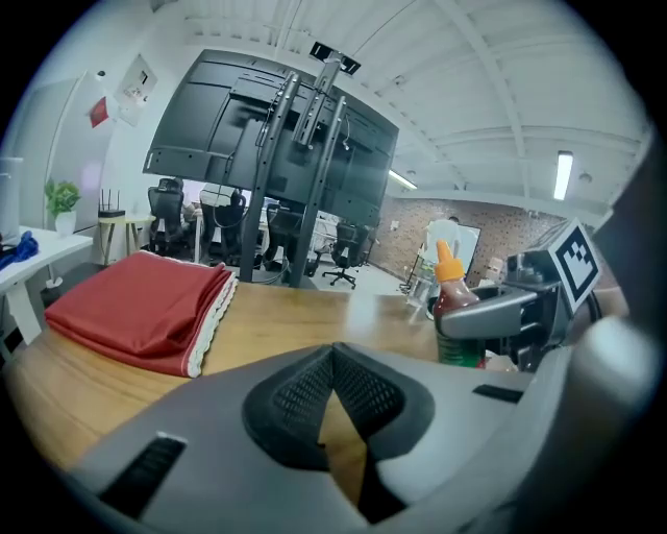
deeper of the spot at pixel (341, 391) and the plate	no plate in view
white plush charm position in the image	not found
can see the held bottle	1
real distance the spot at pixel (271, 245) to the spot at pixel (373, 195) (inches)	45.6
